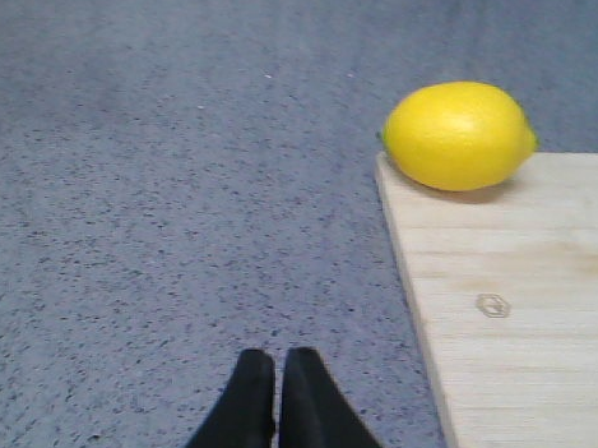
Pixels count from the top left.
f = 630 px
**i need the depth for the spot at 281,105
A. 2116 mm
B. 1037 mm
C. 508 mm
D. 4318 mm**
C

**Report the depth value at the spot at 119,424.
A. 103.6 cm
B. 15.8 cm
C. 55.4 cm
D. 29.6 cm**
D

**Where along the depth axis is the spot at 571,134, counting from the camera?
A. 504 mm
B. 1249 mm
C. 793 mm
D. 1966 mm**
A

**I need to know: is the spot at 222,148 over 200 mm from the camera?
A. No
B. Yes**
B

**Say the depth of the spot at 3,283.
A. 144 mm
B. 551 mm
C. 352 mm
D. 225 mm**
C

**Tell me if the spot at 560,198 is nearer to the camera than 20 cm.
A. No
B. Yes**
A

